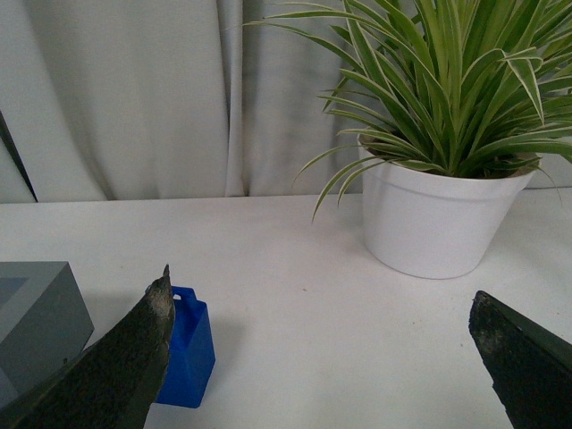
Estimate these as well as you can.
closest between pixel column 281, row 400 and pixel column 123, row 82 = pixel column 281, row 400
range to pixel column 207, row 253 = 17.1in
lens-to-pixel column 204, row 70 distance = 16.9in
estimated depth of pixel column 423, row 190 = 13.0in
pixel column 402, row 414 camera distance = 10.3in
